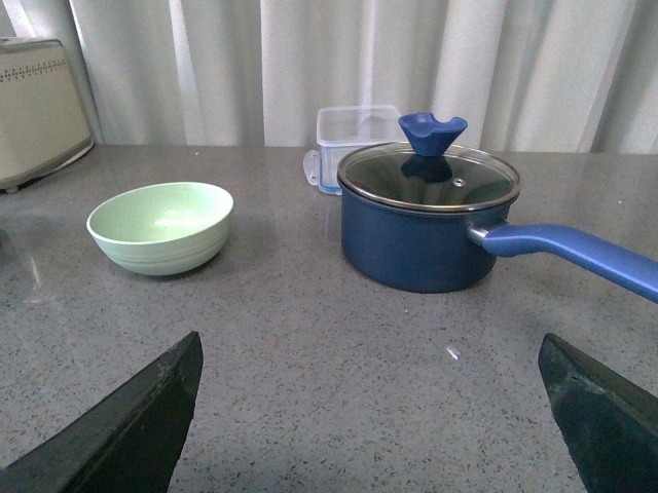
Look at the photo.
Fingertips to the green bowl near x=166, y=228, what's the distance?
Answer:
40.2 centimetres, roughly.
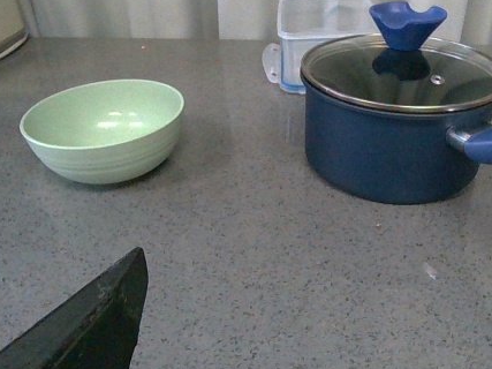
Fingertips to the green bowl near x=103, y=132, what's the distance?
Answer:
40.2 centimetres, roughly.
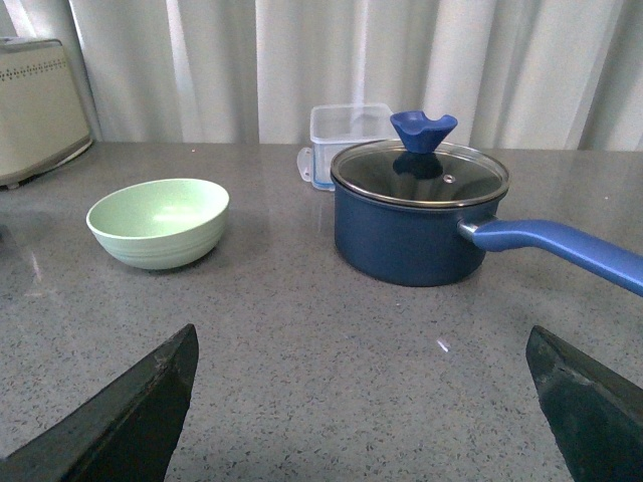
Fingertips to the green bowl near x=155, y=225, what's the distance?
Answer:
40.2 centimetres, roughly.
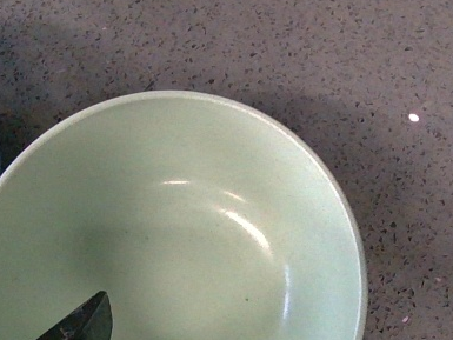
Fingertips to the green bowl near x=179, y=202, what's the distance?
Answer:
11.6 centimetres, roughly.
